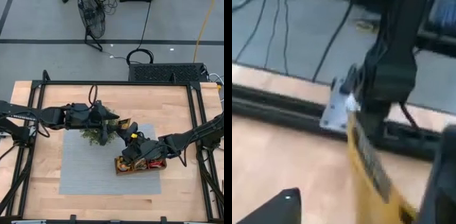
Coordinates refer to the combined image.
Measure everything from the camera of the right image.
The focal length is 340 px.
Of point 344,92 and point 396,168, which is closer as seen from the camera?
point 396,168

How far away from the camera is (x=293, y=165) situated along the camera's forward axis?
51.9cm

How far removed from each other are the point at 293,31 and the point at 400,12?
2886 mm

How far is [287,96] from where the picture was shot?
65.0 cm

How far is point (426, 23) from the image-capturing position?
0.965 meters

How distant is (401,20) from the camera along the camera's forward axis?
0.486 meters

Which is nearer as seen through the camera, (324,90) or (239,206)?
(239,206)

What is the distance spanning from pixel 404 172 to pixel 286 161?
0.187m

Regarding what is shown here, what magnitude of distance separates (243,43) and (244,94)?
7.813ft

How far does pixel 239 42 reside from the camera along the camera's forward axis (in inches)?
112.75

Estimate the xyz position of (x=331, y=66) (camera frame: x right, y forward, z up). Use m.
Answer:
(-0.104, 2.748, 0.357)

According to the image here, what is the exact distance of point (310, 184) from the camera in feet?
1.616

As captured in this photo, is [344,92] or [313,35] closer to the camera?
[344,92]

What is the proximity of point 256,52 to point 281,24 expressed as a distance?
0.685m

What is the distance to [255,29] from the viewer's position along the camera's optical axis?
306.3 centimetres

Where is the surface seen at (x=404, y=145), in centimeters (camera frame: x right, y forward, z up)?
(10.1, 57.7, -5.6)

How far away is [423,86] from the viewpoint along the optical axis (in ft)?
9.049

